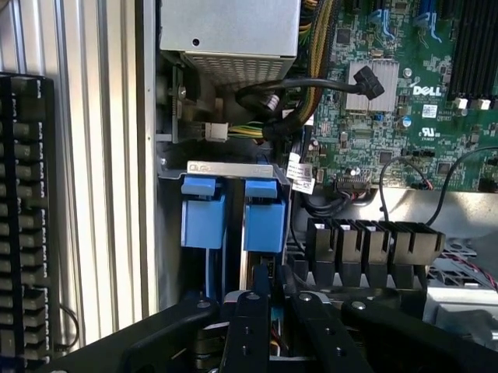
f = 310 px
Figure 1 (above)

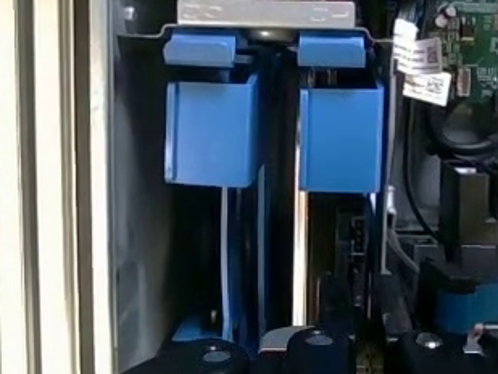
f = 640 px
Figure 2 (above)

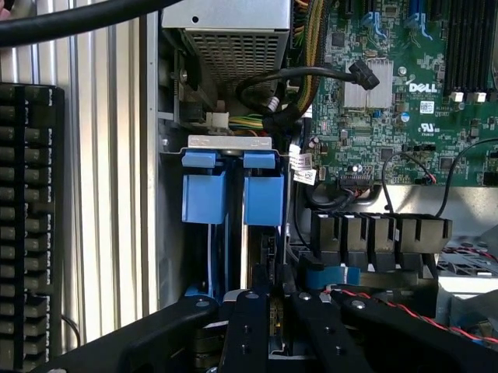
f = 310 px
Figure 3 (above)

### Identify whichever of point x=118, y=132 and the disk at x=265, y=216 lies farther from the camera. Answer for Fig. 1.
point x=118, y=132

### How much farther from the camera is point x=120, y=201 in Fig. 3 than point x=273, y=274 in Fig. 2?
12 cm

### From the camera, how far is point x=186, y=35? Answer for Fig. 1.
about 14 cm

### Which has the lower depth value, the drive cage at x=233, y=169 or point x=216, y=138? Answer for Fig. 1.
the drive cage at x=233, y=169

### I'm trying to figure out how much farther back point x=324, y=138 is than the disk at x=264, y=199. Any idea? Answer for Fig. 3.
about 13 cm

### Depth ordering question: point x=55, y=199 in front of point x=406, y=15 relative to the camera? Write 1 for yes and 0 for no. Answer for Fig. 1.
0

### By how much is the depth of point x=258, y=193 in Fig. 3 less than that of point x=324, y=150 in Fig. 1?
13 cm

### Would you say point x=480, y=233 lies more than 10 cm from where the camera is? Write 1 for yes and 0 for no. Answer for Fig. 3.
1

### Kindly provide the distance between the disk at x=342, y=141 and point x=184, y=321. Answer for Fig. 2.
about 9 cm

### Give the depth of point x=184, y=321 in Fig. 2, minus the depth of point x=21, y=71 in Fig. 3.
-10 cm

